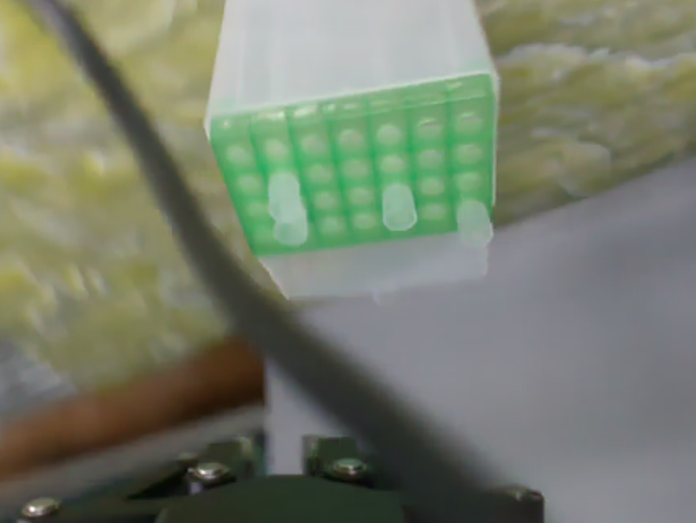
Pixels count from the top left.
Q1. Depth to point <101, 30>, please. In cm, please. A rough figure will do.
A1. 42

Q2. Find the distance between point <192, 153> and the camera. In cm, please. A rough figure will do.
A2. 49

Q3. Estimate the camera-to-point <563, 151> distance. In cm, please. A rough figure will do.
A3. 51

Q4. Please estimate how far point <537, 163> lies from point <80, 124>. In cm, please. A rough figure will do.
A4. 31

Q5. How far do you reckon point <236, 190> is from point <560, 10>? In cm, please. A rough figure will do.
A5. 22

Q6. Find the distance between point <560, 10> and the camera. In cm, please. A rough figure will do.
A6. 43

